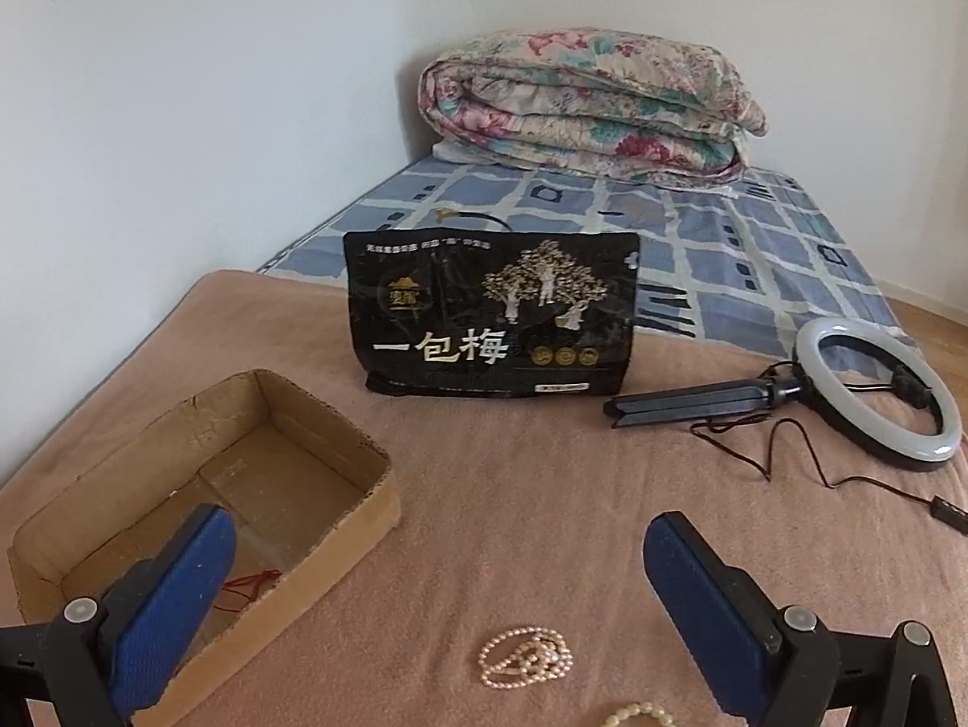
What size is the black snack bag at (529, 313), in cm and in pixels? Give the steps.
Physical span: about 23.2 cm
Edges: (349, 310), (632, 316)
Span in pixels = sqrt((632 - 349)^2 + (316 - 310)^2) = 283 px
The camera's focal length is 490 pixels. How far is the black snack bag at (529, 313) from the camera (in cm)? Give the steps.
Depth = focal length * physical span / span in pixels = 490 * 23.2 / 283 = 40.2 cm
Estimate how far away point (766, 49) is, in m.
0.937
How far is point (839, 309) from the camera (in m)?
0.555
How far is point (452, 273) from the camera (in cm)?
38.3
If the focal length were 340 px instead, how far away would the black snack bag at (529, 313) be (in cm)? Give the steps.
Depth = focal length * physical span / span in pixels = 340 * 23.2 / 283 = 27.9 cm
